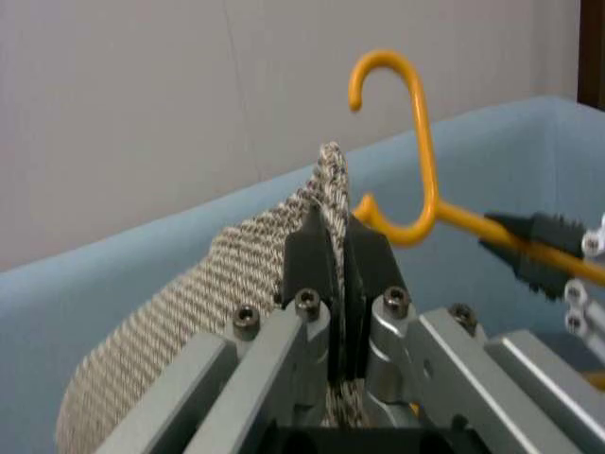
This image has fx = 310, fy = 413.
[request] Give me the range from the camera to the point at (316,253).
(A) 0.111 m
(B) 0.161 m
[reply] A
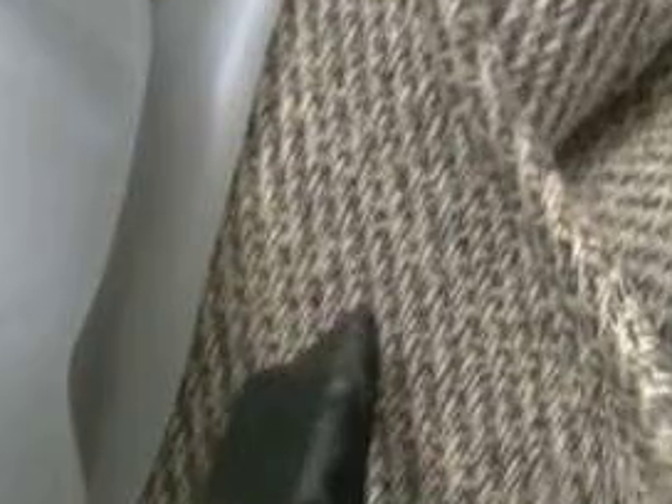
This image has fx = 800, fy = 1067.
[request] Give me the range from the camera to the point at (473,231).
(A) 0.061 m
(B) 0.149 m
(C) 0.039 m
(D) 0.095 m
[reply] B
